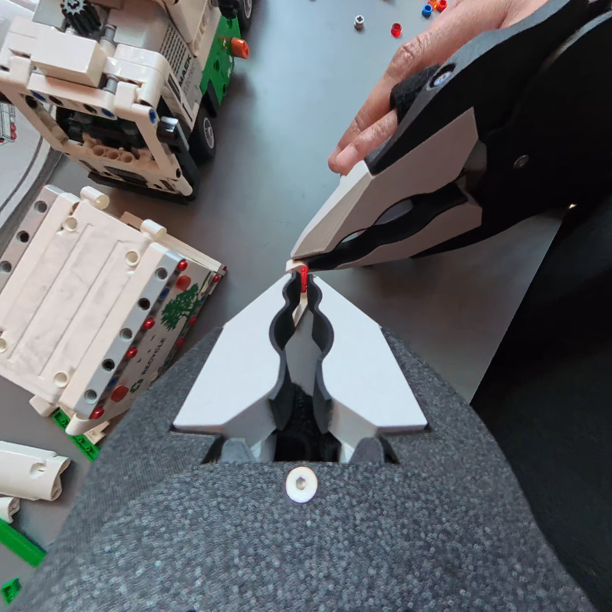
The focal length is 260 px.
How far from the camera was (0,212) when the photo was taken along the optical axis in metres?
0.17

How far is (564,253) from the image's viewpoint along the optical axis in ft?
0.60

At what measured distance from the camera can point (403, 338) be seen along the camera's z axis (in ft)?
0.61

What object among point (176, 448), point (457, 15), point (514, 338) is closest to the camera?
point (176, 448)

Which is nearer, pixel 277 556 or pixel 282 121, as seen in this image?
pixel 277 556

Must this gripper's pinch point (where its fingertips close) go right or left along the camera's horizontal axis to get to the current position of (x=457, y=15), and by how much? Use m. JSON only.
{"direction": "right", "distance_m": 0.064}

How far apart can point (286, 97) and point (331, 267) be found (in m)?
0.15

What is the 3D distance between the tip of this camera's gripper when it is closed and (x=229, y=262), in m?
0.07

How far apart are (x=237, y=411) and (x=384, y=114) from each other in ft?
0.47

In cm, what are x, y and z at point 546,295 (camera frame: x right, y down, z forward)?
(16.8, -0.7, 17.9)

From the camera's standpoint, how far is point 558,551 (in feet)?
0.42

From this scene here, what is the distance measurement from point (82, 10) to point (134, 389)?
17.7 cm

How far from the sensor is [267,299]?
0.11m

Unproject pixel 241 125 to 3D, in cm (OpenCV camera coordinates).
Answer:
(-4.9, -13.7, 19.5)

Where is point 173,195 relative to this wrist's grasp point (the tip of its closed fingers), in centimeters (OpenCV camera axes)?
(-8.8, -5.9, 1.8)

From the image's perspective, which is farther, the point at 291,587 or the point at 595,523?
the point at 595,523

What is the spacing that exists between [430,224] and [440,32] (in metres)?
0.08

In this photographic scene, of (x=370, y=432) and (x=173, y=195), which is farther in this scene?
(x=173, y=195)

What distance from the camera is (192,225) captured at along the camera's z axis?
0.613 feet

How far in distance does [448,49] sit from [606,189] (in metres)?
0.17

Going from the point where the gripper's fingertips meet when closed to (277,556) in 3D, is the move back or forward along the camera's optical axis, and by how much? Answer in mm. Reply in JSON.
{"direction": "back", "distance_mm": 112}

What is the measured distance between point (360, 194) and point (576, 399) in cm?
16.1

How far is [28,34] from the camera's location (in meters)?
0.12

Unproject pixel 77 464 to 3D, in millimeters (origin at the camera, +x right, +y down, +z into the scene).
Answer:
(-150, 104, 169)

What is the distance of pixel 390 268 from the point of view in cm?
19.0

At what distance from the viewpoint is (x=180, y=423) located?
0.210ft

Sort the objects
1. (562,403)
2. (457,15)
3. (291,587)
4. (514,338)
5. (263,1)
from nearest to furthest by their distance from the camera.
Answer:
(291,587) → (457,15) → (562,403) → (514,338) → (263,1)
